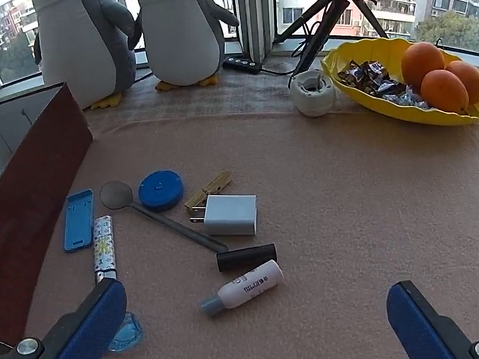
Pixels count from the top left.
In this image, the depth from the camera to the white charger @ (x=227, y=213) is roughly 28.4 cm.
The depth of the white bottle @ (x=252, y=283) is 24.3 cm.
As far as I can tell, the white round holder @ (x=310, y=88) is 39.7 cm from the camera.
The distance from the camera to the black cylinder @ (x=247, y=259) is 26.5 cm.
